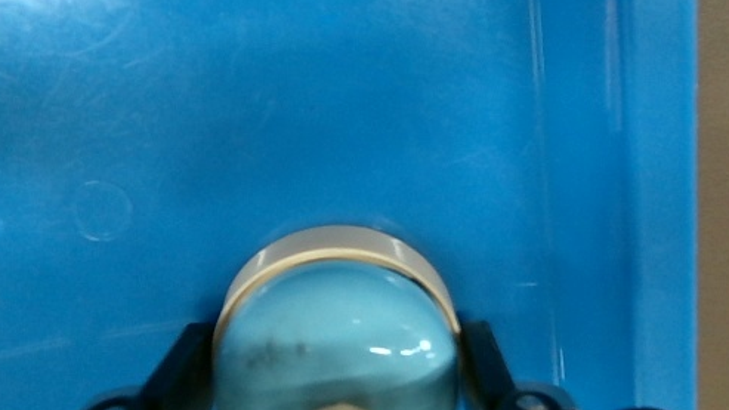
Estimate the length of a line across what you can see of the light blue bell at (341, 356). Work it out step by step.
True size ≈ 5.9 cm
Edges: (213, 356), (460, 356)
Size in pixels = 460 - 213 = 247 px
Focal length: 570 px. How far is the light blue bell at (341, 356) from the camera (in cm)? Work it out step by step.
Depth = focal length × true size / size in pixels = 570 × 5.9 / 247 = 13.6 cm
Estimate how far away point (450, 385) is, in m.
0.14
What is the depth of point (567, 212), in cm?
14.1
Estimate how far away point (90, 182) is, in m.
0.14
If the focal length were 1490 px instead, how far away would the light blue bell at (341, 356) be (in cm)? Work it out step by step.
Depth = focal length × true size / size in pixels = 1490 × 5.9 / 247 = 35.6 cm
